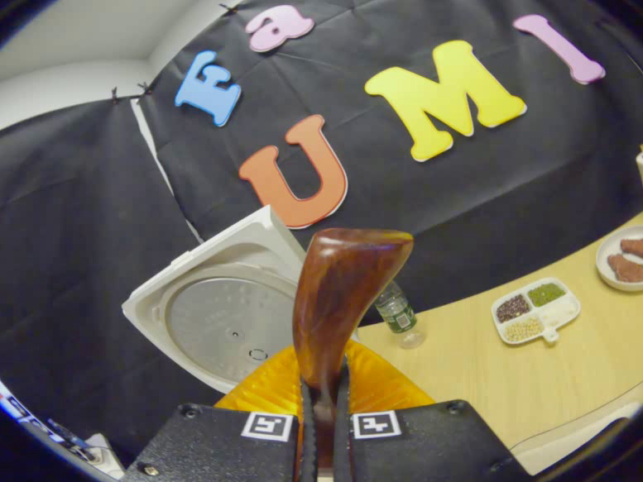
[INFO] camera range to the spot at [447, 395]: 0.325 m
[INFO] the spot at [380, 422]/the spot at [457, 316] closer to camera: the spot at [380, 422]
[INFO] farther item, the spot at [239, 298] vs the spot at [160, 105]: the spot at [160, 105]
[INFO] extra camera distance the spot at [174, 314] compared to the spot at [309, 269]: 0.159 m
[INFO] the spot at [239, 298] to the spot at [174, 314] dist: 0.086 m
